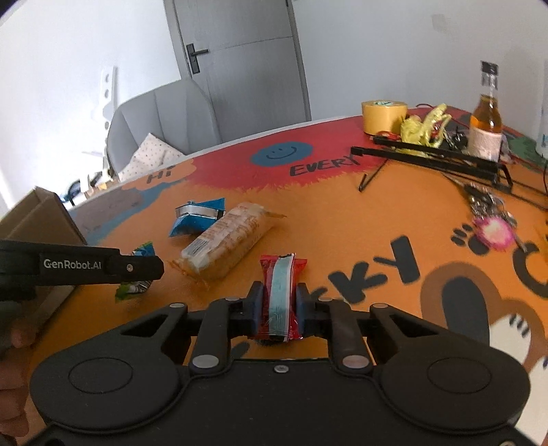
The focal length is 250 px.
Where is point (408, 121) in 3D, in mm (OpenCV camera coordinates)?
(176, -146, 306)

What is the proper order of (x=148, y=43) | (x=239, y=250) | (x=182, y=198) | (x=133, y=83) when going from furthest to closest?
1. (x=133, y=83)
2. (x=148, y=43)
3. (x=182, y=198)
4. (x=239, y=250)

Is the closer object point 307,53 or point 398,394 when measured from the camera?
point 398,394

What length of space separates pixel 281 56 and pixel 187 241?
1844 millimetres

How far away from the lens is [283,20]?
4.661 feet

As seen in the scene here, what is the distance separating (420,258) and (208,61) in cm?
187.1

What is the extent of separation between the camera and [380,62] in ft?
2.759

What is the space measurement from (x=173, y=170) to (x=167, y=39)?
160.3cm

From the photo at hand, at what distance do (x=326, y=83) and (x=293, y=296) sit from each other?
1.609m

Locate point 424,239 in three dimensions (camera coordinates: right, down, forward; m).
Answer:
(0.120, 0.011, 0.193)

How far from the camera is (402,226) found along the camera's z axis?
21.1 centimetres

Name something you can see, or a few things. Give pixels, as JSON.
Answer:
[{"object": "plum packet", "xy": [140, 287]}]

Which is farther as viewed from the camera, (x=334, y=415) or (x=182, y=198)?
(x=182, y=198)

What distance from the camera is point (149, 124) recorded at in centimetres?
90.8

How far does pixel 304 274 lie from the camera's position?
7.50 inches

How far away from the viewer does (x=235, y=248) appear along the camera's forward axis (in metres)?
0.201

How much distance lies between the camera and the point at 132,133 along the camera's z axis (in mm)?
890

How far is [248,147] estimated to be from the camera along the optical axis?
43.9cm
